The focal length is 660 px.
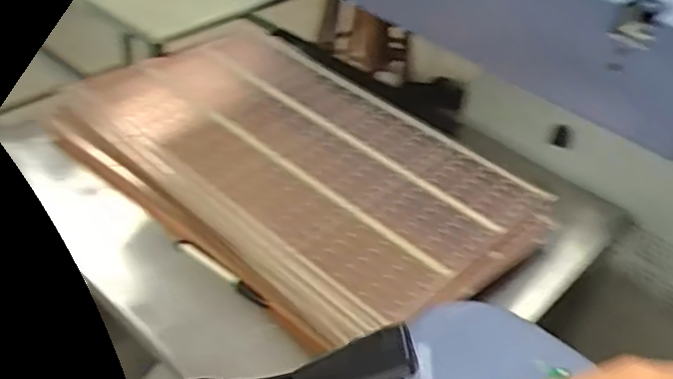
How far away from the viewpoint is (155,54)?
1.05 meters

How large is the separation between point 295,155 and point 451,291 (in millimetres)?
289

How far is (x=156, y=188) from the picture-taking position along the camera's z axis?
2.690 ft

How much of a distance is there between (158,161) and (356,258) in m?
0.29

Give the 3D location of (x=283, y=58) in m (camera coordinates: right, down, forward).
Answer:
(-0.085, -0.211, 1.059)

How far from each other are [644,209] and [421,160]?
33.6 centimetres

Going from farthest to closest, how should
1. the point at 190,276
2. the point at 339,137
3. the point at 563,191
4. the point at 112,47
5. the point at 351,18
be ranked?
the point at 351,18 → the point at 112,47 → the point at 563,191 → the point at 339,137 → the point at 190,276

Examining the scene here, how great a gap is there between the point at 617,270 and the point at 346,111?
452 millimetres

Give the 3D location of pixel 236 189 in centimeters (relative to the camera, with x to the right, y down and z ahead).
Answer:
(-12.2, -0.1, 80.8)

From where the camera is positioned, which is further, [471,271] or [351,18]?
[351,18]

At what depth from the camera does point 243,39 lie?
109.5 cm

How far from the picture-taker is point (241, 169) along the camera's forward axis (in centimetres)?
83.0

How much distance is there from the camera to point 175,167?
2.719 feet

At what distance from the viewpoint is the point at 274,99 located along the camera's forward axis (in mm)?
963

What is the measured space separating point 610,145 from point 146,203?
2.040 feet

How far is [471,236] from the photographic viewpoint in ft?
2.61

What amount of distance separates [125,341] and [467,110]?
2.003ft

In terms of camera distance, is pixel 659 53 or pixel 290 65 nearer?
pixel 659 53

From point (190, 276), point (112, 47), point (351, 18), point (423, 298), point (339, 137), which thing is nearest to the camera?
point (423, 298)

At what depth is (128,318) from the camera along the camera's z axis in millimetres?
718

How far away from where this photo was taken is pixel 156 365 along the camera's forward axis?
76.1 cm

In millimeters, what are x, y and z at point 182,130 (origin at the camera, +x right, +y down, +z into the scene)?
(-206, -79, 883)
